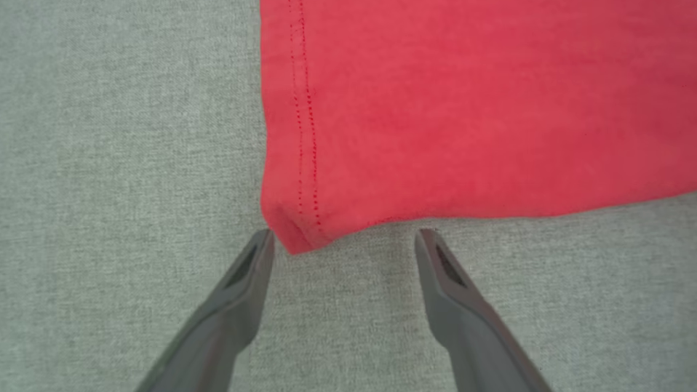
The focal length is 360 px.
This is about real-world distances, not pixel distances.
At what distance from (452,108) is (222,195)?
8.8cm

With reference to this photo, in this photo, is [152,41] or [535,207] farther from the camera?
[152,41]

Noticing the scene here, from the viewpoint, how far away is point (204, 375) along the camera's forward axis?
0.063m

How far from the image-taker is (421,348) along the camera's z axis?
11.8 cm

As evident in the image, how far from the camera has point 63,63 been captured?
144 millimetres

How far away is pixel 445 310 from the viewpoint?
0.082m

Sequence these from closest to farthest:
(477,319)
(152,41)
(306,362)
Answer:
1. (477,319)
2. (306,362)
3. (152,41)

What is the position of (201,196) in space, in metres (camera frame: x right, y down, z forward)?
(-0.053, 0.000, 0.127)

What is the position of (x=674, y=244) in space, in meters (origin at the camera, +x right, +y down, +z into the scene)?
(0.116, 0.017, 0.125)

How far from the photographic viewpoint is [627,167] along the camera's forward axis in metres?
0.125

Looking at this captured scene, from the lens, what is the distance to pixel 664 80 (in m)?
0.135

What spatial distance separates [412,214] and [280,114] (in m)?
0.058

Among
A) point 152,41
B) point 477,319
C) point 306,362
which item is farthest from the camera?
point 152,41

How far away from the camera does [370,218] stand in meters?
0.117

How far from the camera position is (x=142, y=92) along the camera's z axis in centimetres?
13.8

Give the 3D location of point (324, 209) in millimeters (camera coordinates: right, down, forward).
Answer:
(-8, 4, 115)

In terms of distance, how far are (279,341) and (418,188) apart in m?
0.069

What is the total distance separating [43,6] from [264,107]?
12.6 centimetres

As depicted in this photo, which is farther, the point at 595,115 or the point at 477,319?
the point at 595,115

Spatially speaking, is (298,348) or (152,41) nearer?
(298,348)

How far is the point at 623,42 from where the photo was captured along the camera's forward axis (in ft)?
0.458

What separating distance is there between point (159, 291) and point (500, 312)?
116 mm
